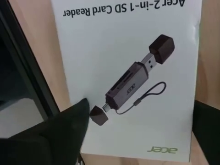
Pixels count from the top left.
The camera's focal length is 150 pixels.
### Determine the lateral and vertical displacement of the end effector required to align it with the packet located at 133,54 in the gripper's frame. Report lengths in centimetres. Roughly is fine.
Roughly 1 centimetre left and 4 centimetres up.

